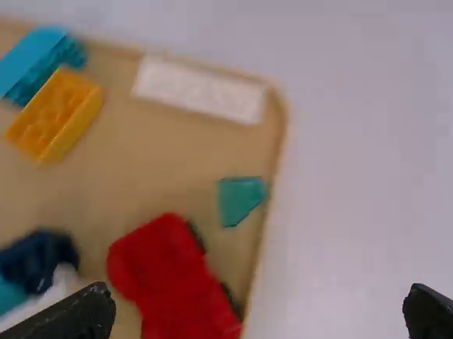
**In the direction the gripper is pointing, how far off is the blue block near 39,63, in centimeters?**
approx. 16 centimeters

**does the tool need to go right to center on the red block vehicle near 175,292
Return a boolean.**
false

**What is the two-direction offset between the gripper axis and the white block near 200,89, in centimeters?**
left: 4 centimeters, up: 4 centimeters

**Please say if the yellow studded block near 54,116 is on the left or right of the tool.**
left

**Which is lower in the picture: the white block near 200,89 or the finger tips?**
the finger tips

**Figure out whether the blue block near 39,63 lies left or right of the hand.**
left

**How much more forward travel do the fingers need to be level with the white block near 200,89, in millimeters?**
approx. 166 millimeters

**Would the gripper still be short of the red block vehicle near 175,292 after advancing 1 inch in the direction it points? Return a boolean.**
true

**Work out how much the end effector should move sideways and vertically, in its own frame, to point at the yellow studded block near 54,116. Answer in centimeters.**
left: 14 centimeters, up: 3 centimeters

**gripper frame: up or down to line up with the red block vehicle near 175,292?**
down

